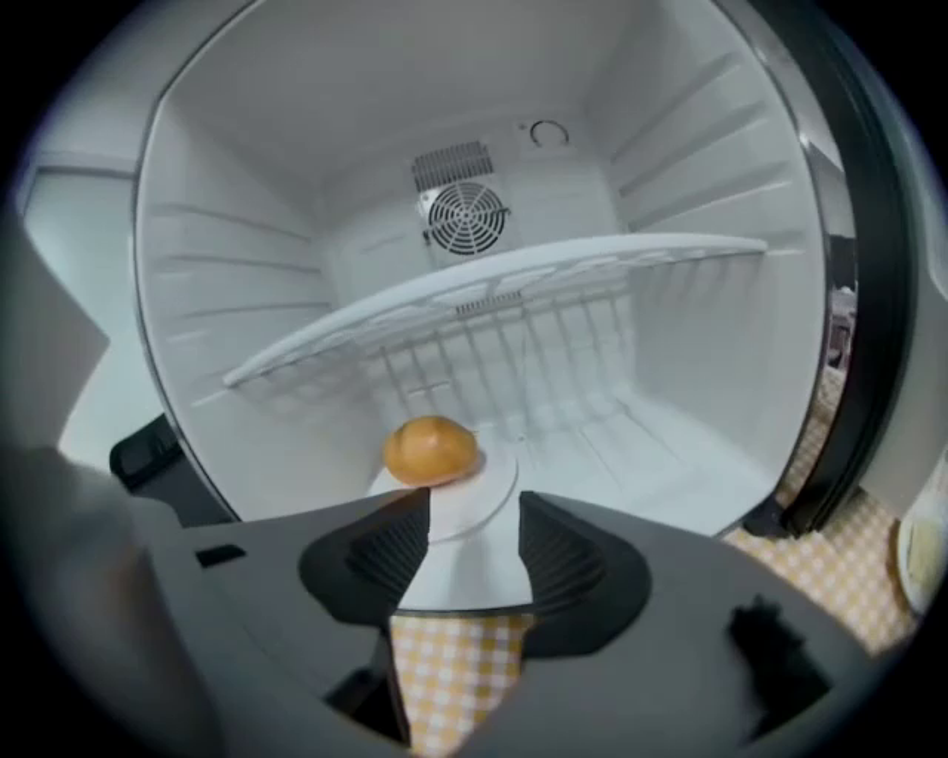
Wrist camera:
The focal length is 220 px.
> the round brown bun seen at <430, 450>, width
8.5 cm
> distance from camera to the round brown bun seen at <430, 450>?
17.9 cm
